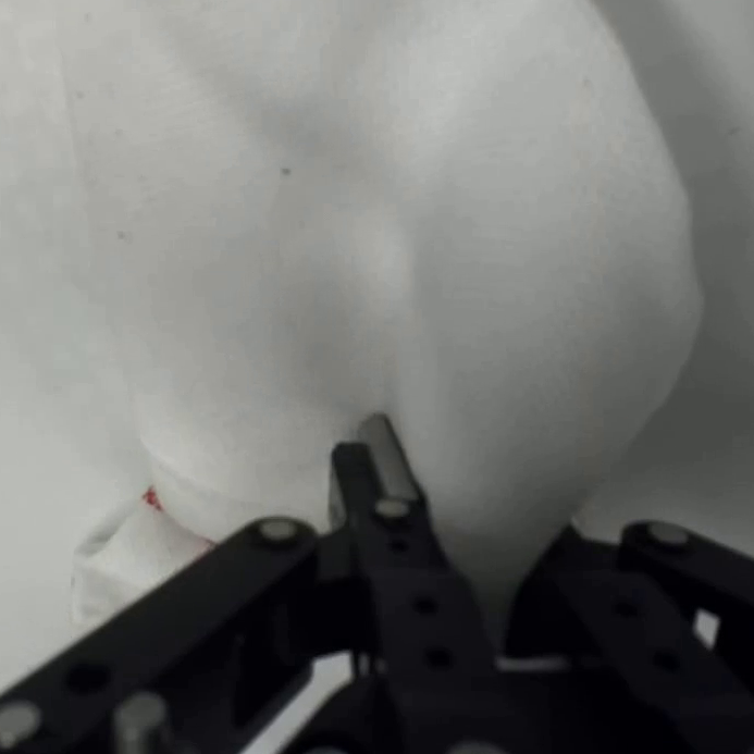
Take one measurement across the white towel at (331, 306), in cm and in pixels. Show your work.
True size ≈ 12.5 cm
Endpoints: (114, 306), (699, 306)
Size in pixels = 699 - 114 = 585 px
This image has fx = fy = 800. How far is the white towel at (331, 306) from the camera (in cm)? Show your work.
Depth = focal length × true size / size in pixels = 800 × 12.5 / 585 = 17.1 cm
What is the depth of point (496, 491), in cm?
12.9
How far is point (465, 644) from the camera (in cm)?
9.1
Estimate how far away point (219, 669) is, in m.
0.100
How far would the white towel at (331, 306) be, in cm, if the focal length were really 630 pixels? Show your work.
Depth = focal length × true size / size in pixels = 630 × 12.5 / 585 = 13.5 cm
